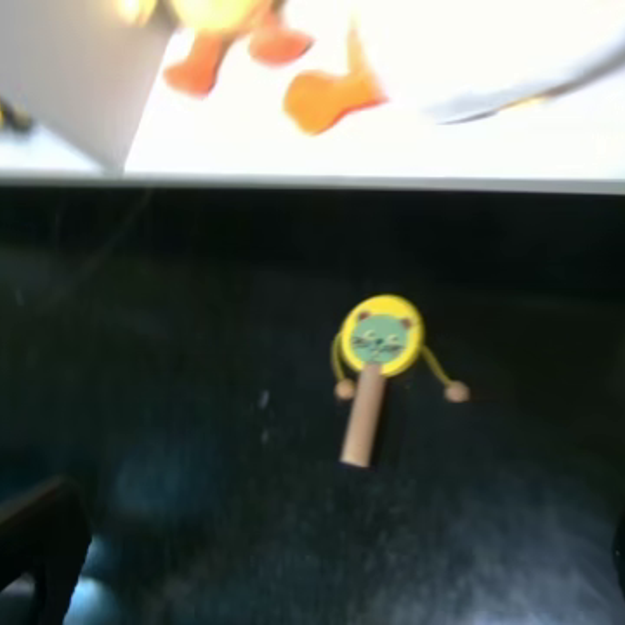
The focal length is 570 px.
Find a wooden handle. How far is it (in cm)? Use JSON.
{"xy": [361, 429], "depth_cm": 33.7}
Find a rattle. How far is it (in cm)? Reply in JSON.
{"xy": [375, 374], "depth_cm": 34.4}
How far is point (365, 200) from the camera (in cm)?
38.5
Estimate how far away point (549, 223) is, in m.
0.336
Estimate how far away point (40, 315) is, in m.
0.492
